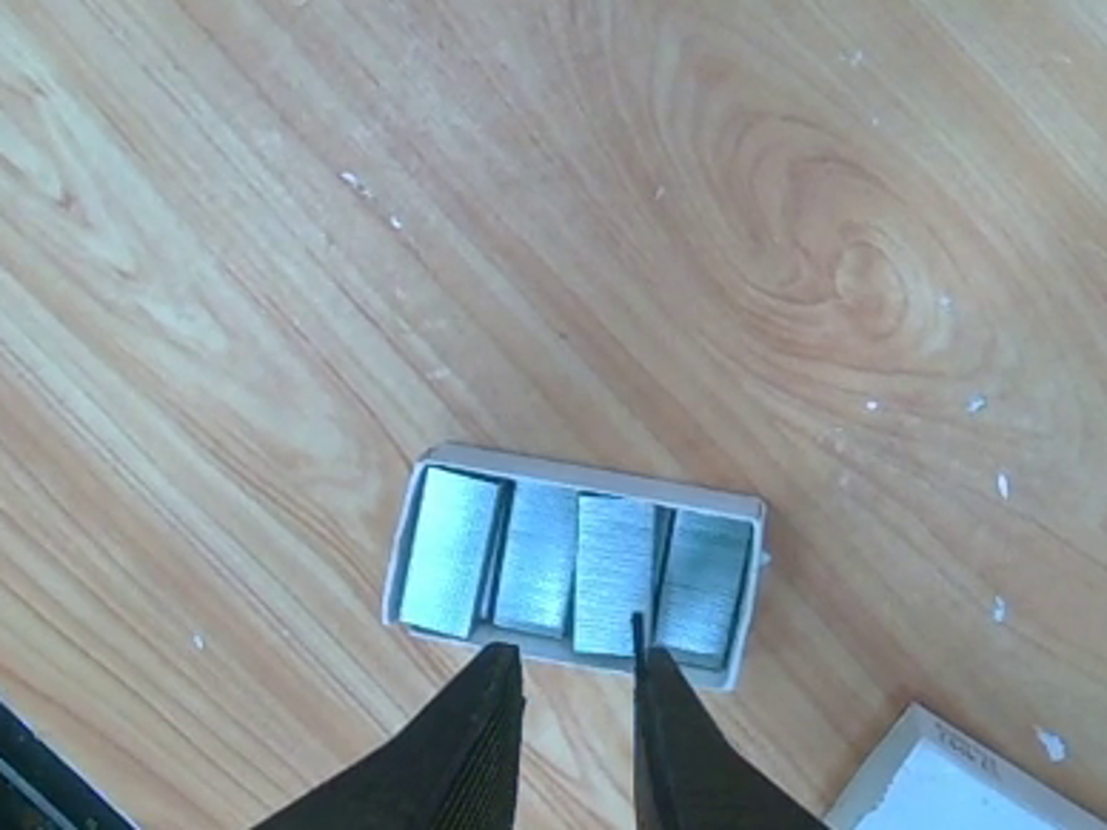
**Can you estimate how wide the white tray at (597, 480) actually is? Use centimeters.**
3 cm

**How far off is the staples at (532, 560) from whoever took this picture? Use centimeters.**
20 cm

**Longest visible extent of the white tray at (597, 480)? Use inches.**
2 in

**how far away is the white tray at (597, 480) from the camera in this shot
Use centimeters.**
20 cm

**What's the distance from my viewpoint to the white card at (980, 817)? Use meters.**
0.20 m

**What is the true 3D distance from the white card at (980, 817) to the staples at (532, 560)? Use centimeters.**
8 cm

